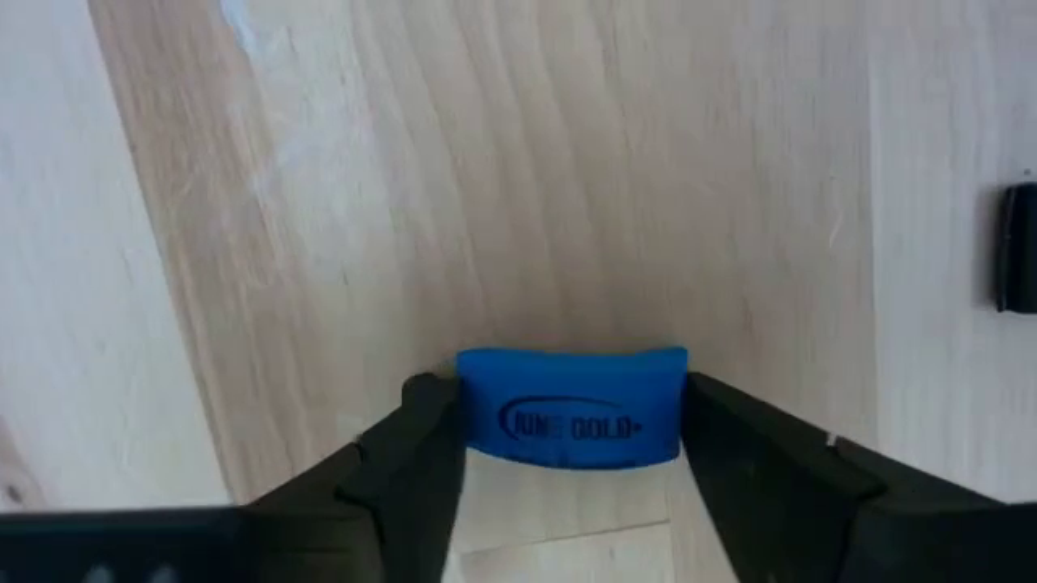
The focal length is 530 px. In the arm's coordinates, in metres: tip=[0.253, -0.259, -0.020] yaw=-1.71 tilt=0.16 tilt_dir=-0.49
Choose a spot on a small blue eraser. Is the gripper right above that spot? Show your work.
Small blue eraser: pixel (569, 407)
Going straight down, the gripper lands at: (571, 388)
Error right in the picture: about -0.004 m
Error up in the picture: about 0.004 m
Picture right, in the arm's axes = (cos(yaw), sin(yaw)) = (cos(-1.71), sin(-1.71)) = (-0.139, -0.990)
Picture up, in the arm's axes = (-sin(yaw), cos(yaw)) = (0.990, -0.139)
Move = error right * picture right + error up * picture up = -0.004 * (-0.139, -0.990) + 0.004 * (0.990, -0.139) = (0.005, 0.003) m
Target = tip + move = (0.253, -0.259) + (0.005, 0.003) = (0.258, -0.256) m
Distance to move = sqrt(0.005^2 + 0.003^2) = 0.006 m
Lined up (within 0.02 m)? 0.006 < 0.02, so yes
